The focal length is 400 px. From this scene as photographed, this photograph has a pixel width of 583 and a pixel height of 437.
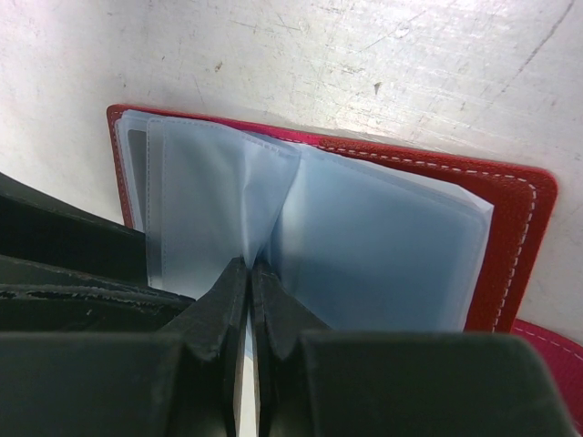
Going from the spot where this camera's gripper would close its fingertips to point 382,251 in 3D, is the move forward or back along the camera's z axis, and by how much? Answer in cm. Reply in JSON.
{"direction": "back", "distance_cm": 2.8}

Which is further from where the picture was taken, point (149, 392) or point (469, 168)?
point (469, 168)

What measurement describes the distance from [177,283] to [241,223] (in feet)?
0.145

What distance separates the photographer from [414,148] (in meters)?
0.108

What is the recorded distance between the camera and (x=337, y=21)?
4.14 inches

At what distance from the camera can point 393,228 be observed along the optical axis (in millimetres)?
116

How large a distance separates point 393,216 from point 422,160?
1.7 cm

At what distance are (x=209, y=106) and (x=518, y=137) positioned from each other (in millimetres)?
94

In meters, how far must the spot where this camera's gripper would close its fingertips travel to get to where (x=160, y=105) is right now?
0.071

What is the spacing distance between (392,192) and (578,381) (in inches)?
2.57

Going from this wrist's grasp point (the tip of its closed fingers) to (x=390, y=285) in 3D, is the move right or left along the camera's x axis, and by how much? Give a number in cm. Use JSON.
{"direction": "right", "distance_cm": 4.6}

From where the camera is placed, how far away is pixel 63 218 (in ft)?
0.429

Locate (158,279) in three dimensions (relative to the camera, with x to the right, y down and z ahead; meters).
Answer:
(-0.056, 0.025, 0.161)

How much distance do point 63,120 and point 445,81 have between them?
180 millimetres

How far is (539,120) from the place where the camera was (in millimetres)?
91

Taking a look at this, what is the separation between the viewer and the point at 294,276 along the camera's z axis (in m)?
0.139

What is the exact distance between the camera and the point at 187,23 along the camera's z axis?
13.0cm

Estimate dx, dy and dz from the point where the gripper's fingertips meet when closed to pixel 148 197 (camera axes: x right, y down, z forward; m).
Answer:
(-0.040, -0.026, 0.003)

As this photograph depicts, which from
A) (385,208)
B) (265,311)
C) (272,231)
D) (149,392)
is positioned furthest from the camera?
(272,231)

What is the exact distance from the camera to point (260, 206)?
13.3 cm

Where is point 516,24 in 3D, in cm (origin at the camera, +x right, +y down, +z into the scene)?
(4.7, -4.1, 8.7)

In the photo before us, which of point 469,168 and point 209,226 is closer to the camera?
point 469,168

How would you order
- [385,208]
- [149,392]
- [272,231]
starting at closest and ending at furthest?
[149,392] < [385,208] < [272,231]

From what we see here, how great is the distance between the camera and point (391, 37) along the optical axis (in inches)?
3.94

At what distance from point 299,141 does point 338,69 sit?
0.079 ft

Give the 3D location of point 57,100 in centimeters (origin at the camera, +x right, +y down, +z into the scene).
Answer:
(-11.6, -5.9, 18.6)

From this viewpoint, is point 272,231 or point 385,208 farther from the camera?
point 272,231
